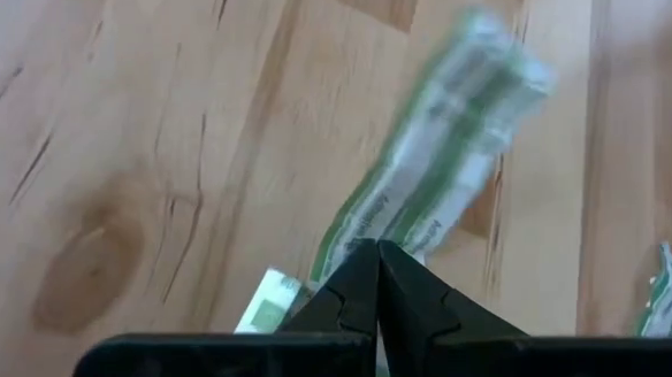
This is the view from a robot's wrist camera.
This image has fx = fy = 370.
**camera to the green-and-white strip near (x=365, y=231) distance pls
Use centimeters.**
~10.0cm

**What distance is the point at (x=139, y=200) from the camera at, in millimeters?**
~84mm

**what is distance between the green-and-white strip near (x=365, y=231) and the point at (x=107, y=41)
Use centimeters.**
~7.8cm

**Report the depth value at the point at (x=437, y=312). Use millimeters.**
~64mm

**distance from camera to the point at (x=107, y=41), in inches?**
~3.5in

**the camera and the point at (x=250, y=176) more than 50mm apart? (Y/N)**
Y

